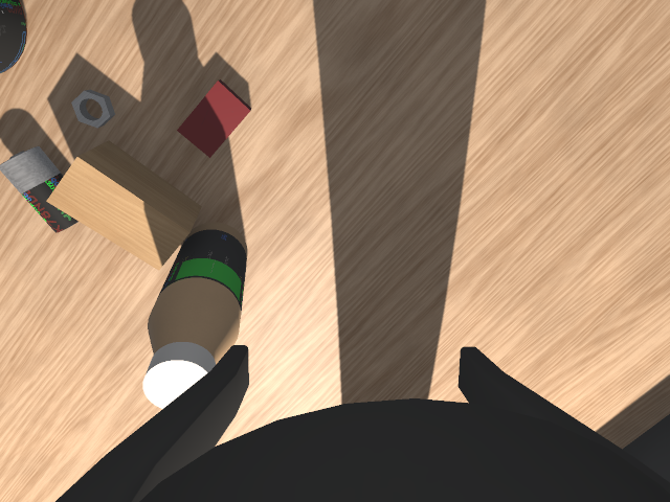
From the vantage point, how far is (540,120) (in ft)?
1.019

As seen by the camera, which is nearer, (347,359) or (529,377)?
(347,359)

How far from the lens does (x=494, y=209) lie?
1.104 ft

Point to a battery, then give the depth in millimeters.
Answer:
(38, 184), 256 millimeters

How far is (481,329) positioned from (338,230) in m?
0.173

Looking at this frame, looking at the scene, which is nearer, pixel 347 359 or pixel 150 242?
pixel 150 242

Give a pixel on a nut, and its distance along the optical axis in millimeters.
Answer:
[84, 113], 259 millimeters

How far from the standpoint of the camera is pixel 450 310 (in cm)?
37.3

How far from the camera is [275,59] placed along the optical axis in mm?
268

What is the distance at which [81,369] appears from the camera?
1.128 feet

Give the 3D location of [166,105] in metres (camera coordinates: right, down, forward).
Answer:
(-0.109, -0.095, 0.270)

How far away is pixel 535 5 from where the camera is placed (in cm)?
27.7

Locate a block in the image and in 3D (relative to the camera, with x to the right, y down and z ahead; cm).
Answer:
(215,118), at (-7.6, -8.4, 26.3)

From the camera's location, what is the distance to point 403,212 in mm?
326

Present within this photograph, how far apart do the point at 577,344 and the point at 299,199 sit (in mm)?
316

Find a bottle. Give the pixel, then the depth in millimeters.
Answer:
[196,311], 209 millimeters

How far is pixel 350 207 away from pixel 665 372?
0.406 meters

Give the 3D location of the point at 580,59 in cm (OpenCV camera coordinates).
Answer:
(17.5, -13.7, 29.6)

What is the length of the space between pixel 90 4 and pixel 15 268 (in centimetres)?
18.9

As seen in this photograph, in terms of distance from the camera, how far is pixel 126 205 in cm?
24.4

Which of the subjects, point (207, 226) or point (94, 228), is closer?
point (94, 228)
